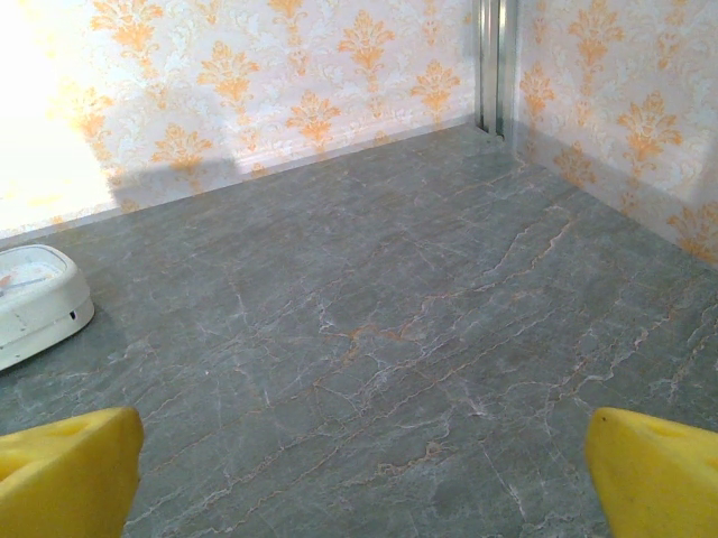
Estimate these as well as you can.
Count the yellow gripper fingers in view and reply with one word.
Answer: Two
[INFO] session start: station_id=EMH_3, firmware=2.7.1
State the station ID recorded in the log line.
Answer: EMH_3
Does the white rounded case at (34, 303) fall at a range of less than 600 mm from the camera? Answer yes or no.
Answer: yes
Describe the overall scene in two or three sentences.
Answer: A mostly empty grey, marble-patterned surface with pale and rusty veins meets walls covered in cream wallpaper with an orange floral pattern. A white rounded object sits at the left edge, and a metal post stands in the far corner. Two yellow gripper fingers reach in from the bottom corners, and bright light washes out part of the wall on the left.
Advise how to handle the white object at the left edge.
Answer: Bring more of it into view before gripping, then hold it gently by its rounded sides.
